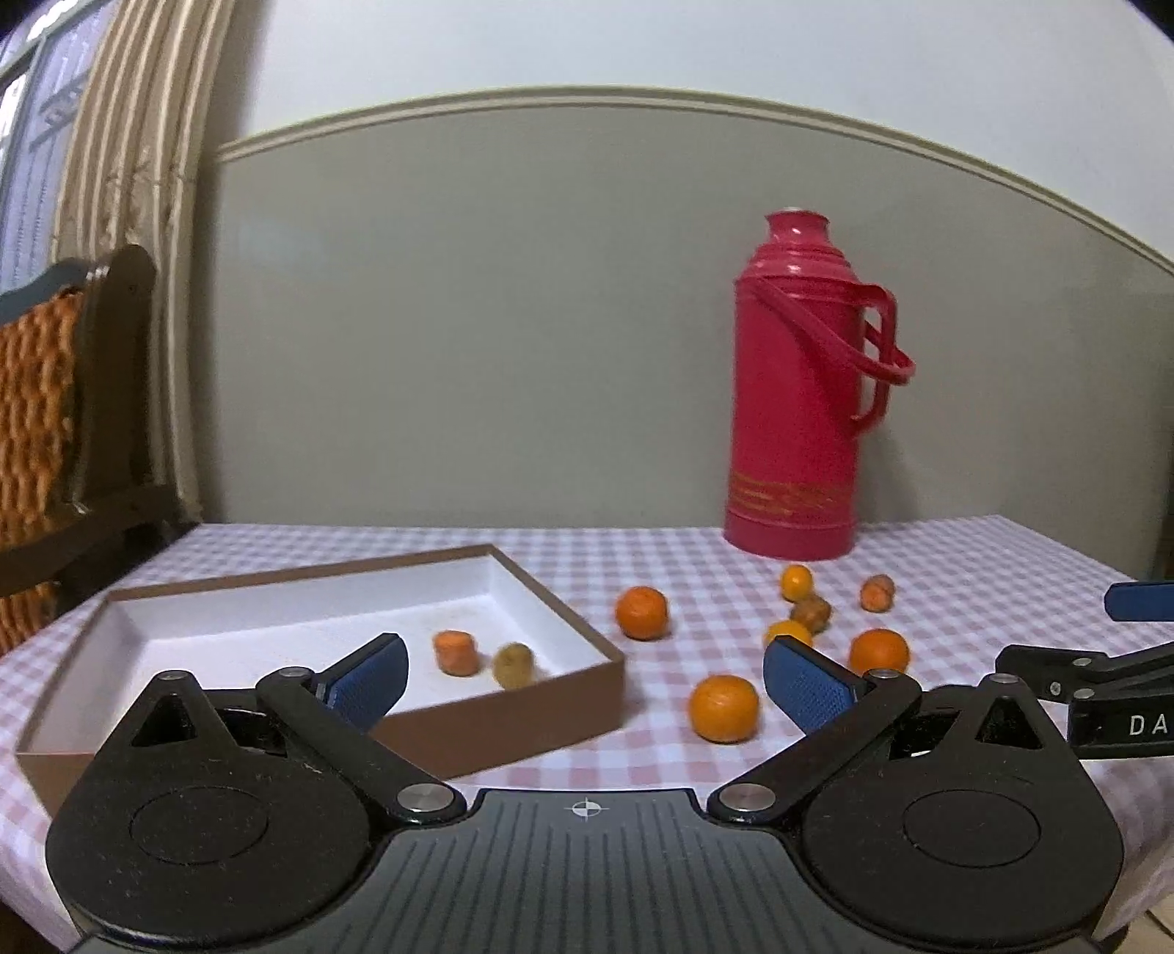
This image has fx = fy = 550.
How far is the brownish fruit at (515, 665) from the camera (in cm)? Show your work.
Actual span ≈ 2.6 cm
Endpoints: (492, 670), (535, 661)
Span in pixels = √((535 - 492)² + (670 - 661)²) = 44 px
Depth = focal length · actual span / span in pixels = 550 · 2.6 / 44 = 32.5 cm
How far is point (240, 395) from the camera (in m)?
0.641
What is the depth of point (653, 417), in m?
0.656
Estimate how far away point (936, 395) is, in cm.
64.8
